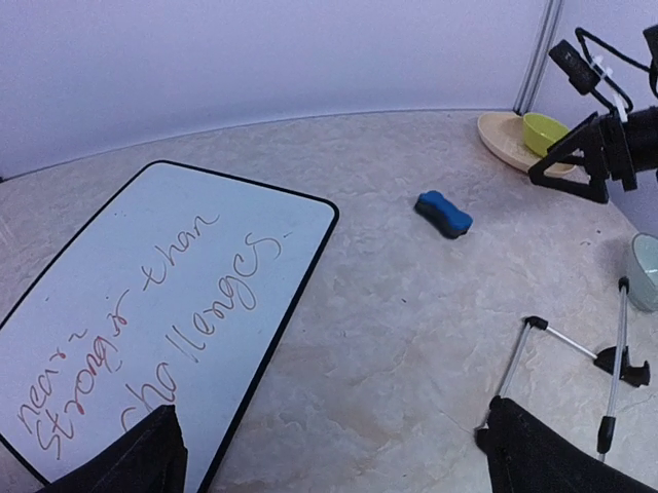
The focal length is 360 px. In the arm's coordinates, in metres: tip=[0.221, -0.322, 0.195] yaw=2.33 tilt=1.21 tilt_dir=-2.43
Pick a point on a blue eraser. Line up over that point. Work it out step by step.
Blue eraser: pixel (439, 211)
Where the gripper would land: (307, 486)
Gap right in the image ≈ 0.149 m
Gap up in the image ≈ 0.288 m
Image right, in the arm's axes = (cos(yaw), sin(yaw)) = (cos(2.33), sin(2.33)) = (-0.688, 0.725)
Image up, in the arm's axes = (-sin(yaw), cos(yaw)) = (-0.725, -0.688)
Move = gap right × image right + gap up × image up = 0.149 × (-0.688, 0.725) + 0.288 × (-0.725, -0.688) = (-0.311, -0.090) m
Goal = tip + move = (0.221, -0.322) + (-0.311, -0.090) = (-0.090, -0.412) m
Length of the move = √((-0.311)² + (-0.090)²) = 0.324 m
Lined up to begin with (within 0.02 m)? 0.324 ≥ 0.02, so no
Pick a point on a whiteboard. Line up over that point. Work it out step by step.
Whiteboard: pixel (166, 305)
Where the gripper would land: (307, 486)
Gap right in the image ≈ -0.142 m
Gap up in the image ≈ 0.157 m
Image right, in the arm's axes = (cos(yaw), sin(yaw)) = (cos(2.33), sin(2.33)) = (-0.688, 0.725)
Image up, in the arm's axes = (-sin(yaw), cos(yaw)) = (-0.725, -0.688)
Move = gap right × image right + gap up × image up = -0.142 × (-0.688, 0.725) + 0.157 × (-0.725, -0.688) = (-0.016, -0.211) m
Goal = tip + move = (0.221, -0.322) + (-0.016, -0.211) = (0.205, -0.533) m
Length of the move = √((-0.016)² + (-0.211)²) = 0.212 m
Lined up to begin with (within 0.02 m)? 0.212 ≥ 0.02, so no
